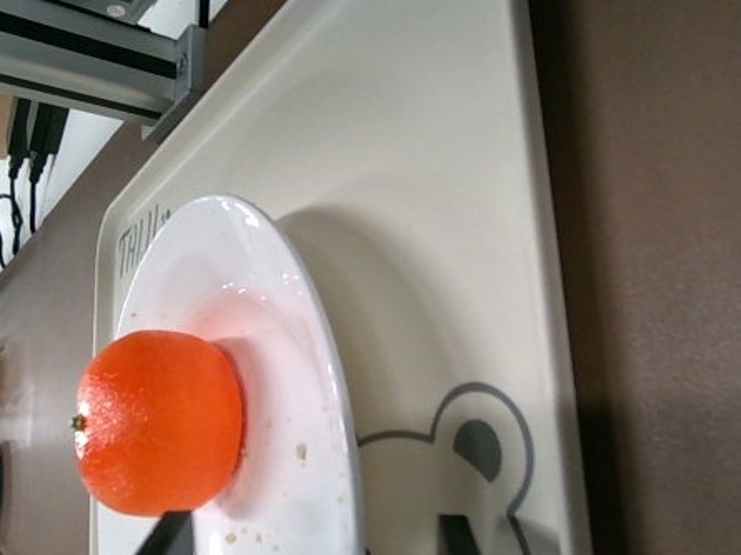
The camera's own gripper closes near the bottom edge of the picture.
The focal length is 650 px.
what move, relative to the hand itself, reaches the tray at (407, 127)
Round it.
The tray at (407, 127) is 0.03 meters right, 0.11 meters up and 0.05 meters forward.
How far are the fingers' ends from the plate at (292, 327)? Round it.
My estimate: 0.09 meters.
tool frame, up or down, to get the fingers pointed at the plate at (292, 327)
To aim directly at the plate at (292, 327), the end effector must shift, in its own frame, up.
